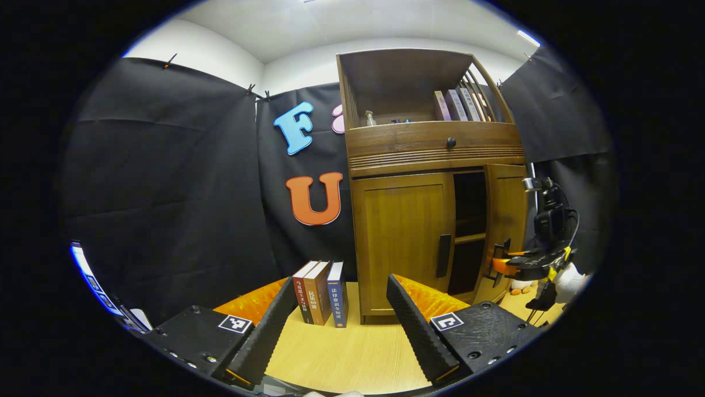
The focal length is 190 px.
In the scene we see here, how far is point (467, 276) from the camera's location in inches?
17.54

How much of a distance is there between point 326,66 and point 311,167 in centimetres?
102.6

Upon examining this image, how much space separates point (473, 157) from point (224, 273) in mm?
1045

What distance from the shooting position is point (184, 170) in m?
0.51

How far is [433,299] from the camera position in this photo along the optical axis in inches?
3.86

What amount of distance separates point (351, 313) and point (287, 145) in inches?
39.17

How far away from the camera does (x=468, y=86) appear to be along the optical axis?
0.55 m

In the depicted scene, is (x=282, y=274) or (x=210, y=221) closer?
(x=210, y=221)

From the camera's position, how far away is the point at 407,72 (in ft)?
1.92

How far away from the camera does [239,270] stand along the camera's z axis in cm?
70.0

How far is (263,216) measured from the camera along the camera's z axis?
0.91 m

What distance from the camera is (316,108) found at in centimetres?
92.1

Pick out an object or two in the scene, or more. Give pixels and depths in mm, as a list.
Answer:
- dark vertical handle [442,255]: 434 mm
- brown wooden shoe cabinet [432,143]: 431 mm
- bottle [370,119]: 761 mm

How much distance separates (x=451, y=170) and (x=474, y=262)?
0.32 m

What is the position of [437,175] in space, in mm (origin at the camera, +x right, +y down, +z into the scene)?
(217, -66, 434)

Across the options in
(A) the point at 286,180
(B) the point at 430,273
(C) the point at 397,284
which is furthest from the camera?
(A) the point at 286,180

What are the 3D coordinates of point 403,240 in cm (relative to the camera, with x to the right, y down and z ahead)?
(13.4, 12.4, 46.4)

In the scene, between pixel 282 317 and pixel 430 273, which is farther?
pixel 430 273
